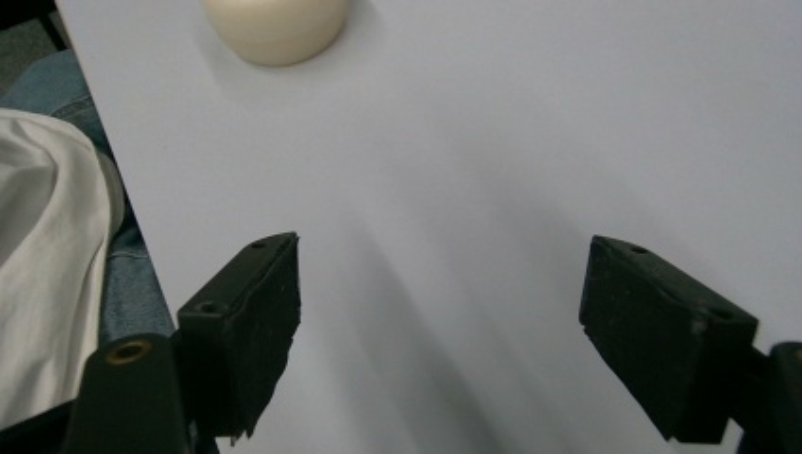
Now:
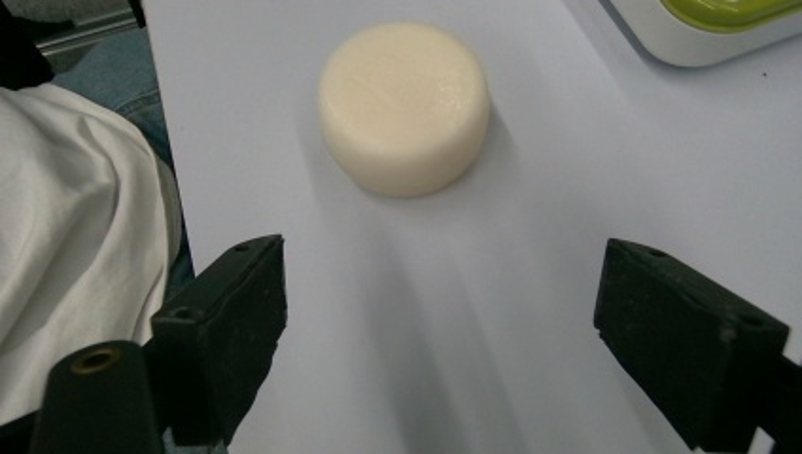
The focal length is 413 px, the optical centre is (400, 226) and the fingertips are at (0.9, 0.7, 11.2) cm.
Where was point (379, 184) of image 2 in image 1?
[260, 43]
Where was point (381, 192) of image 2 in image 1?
[267, 61]
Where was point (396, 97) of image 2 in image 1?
out of view
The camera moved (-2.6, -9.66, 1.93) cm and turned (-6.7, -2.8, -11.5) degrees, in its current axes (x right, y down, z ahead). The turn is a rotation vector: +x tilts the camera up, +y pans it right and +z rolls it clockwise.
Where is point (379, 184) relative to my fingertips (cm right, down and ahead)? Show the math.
Match in image 1: (260, 43)
Lens distortion: small
Corrected for the turn = (260, 43) rotated by (6.7, 2.8, 11.5) degrees = (320, -39)
Parallax in y = -39 − 184 = -223 px
Pixels from centre = -39 − 226 = -265 px
Depth = (focal length × move down − pixels from centre × move ahead) ÷ parallax = (413 × (-9.66) − (-265) × 1.93) ÷ (-223) = (-3989.58 − (-511.45)) ÷ (-223) = -3478.13 ÷ (-223) = 15.6 cm
Right of the camera = (x − centre x) × depth ÷ focal length = (379 − 400) × 15.6 ÷ 413 = -0.8 cm
Down from the camera = (y − centre y) × depth ÷ focal length = (184 − 226) × 15.6 ÷ 413 = -1.6 cm
From the fingertips = (right, down, depth) − fingertips = (-0.8, -1.6, 15.6) − (0.9, 0.7, 11.2) = (-1.7, -2.3, 4.4) cm
If I closed now, would that point be between the fingertips? no
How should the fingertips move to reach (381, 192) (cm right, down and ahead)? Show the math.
Match in image 1: (267, 61)
Lens distortion: small
Corrected for the turn = (267, 61) rotated by (6.7, 2.8, 11.5) degrees = (324, -18)
Parallax in y = -18 − 192 = -210 px
Pixels from centre = -18 − 226 = -244 px
Depth = (focal length × move down − pixels from centre × move ahead) ÷ parallax = (413 × (-9.66) − (-244) × 1.93) ÷ (-210) = (-3989.58 − (-470.92)) ÷ (-210) = -3518.66 ÷ (-210) = 16.8 cm
Right of the camera = (x − centre x) × depth ÷ focal length = (381 − 400) × 16.8 ÷ 413 = -0.8 cm
Down from the camera = (y − centre y) × depth ÷ focal length = (192 − 226) × 16.8 ÷ 413 = -1.4 cm
From the fingertips = (right, down, depth) − fingertips = (-0.8, -1.4, 16.8) − (0.9, 0.7, 11.2) = (-1.7, -2.1, 5.6) cm
If I closed now, would that point be between the fingertips? no
